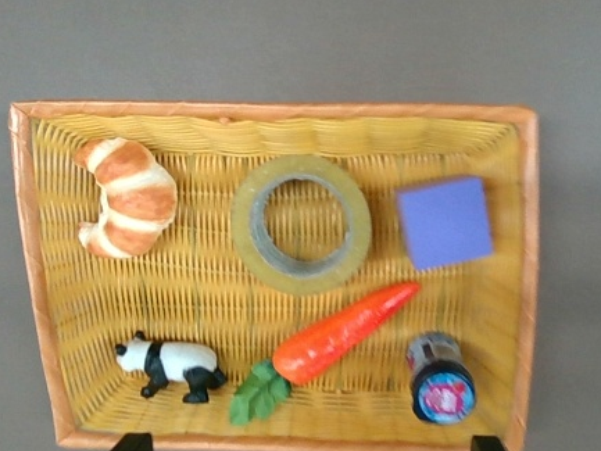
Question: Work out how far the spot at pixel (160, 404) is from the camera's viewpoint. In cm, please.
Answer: The camera is 49 cm from the spot at pixel (160, 404).

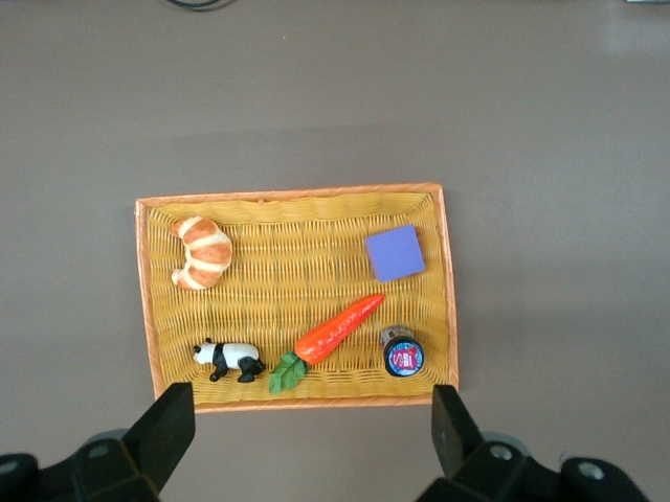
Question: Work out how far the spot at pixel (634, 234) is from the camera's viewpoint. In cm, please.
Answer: The camera is 58 cm from the spot at pixel (634, 234).

